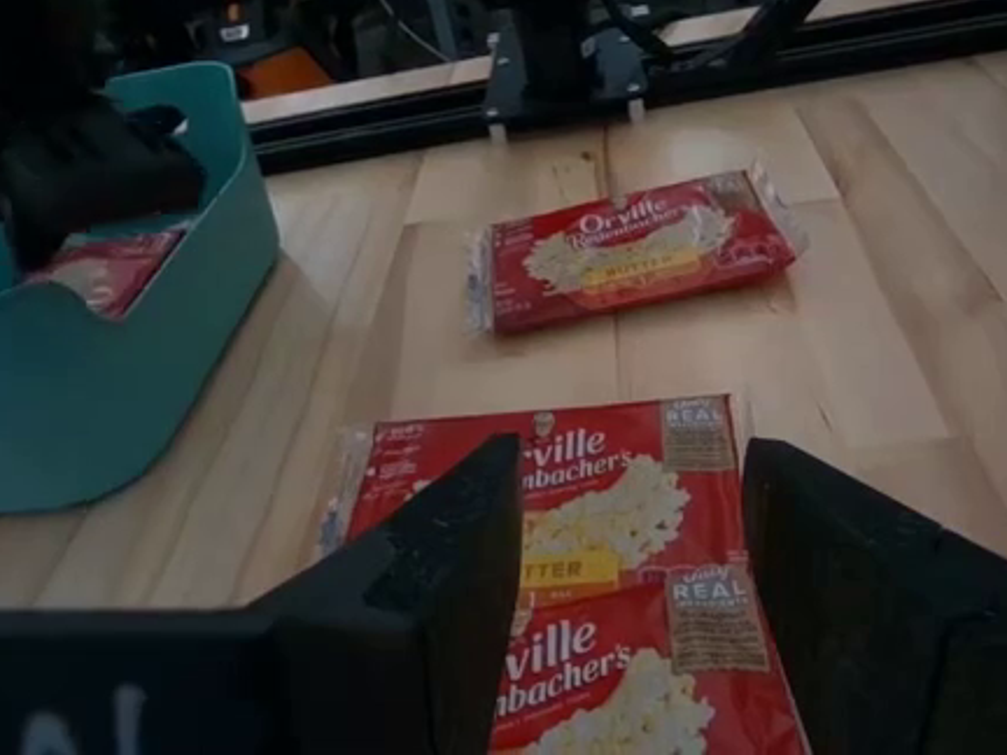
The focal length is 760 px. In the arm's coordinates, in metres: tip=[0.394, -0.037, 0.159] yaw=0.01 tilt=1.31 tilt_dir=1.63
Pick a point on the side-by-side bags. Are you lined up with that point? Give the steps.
Side-by-side bags: pixel (572, 499)
Spot straight below the gripper: below the picture
Error right in the picture ≈ -0.037 m
Error up in the picture ≈ 0.126 m
Picture right, in the arm's axes = (cos(yaw), sin(yaw)) = (cos(0.01), sin(0.01)) = (1.000, 0.010)
Picture up, in the arm's axes = (-sin(yaw), cos(yaw)) = (-0.010, 1.000)
Move = error right × picture right + error up × picture up = -0.037 × (1.000, 0.010) + 0.126 × (-0.010, 1.000) = (-0.038, 0.126) m
New position = tip + move = (0.394, -0.037) + (-0.038, 0.126) = (0.356, 0.089) m
Distance to move = √((-0.038)² + 0.126²) = 0.132 m
Lined up (within 0.02 m)? 0.132 ≥ 0.02, so no
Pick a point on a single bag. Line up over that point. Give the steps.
Single bag: pixel (628, 250)
Spot straight below the gripper: below the picture
Error right in the picture ≈ -0.004 m
Error up in the picture ≈ 0.288 m
Picture right, in the arm's axes = (cos(yaw), sin(yaw)) = (cos(0.01), sin(0.01)) = (1.000, 0.010)
Picture up, in the arm's axes = (-sin(yaw), cos(yaw)) = (-0.010, 1.000)
Move = error right × picture right + error up × picture up = -0.004 × (1.000, 0.010) + 0.288 × (-0.010, 1.000) = (-0.007, 0.288) m
New position = tip + move = (0.394, -0.037) + (-0.007, 0.288) = (0.387, 0.251) m
Distance to move = √((-0.007)² + 0.288²) = 0.288 m
Lined up before moving (within 0.02 m)? 0.288 ≥ 0.02, so no
